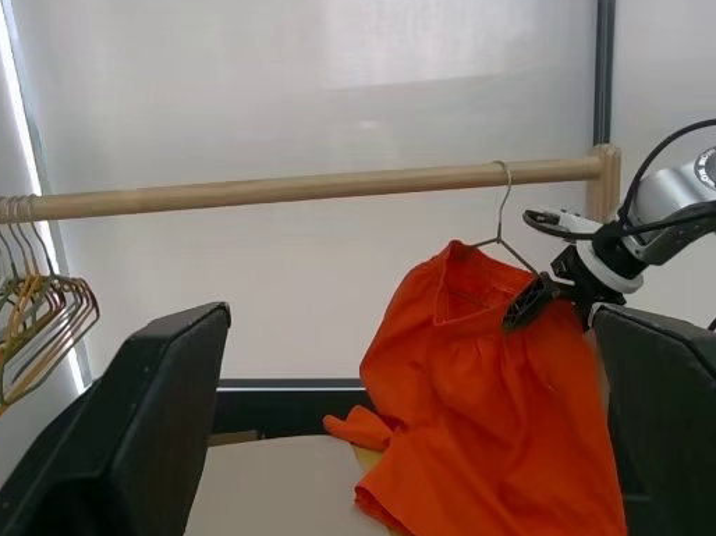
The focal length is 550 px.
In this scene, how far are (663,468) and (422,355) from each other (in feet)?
1.914

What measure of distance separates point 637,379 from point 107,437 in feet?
0.267

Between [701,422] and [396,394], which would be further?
[396,394]

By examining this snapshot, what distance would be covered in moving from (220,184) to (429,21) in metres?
0.719

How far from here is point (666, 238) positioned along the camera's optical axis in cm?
42.1

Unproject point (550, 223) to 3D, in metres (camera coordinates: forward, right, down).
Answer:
(0.516, 0.180, -0.042)

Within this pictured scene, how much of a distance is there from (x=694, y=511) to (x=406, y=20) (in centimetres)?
122.2

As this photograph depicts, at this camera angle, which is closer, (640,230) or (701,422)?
(701,422)

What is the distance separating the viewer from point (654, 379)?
8.6 cm

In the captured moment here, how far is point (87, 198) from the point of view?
619 millimetres

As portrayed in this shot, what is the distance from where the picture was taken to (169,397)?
0.245 ft

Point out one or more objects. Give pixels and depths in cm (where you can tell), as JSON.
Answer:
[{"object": "hanger", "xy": [499, 235]}, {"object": "rail", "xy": [305, 188], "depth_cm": 66.7}]

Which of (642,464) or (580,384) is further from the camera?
(580,384)

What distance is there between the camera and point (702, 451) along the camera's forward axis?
0.073 metres

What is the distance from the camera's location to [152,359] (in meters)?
0.075

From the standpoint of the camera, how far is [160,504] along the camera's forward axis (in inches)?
2.79

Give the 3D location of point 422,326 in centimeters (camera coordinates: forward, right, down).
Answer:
(65.3, 7.6, 7.0)

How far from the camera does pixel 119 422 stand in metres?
0.065
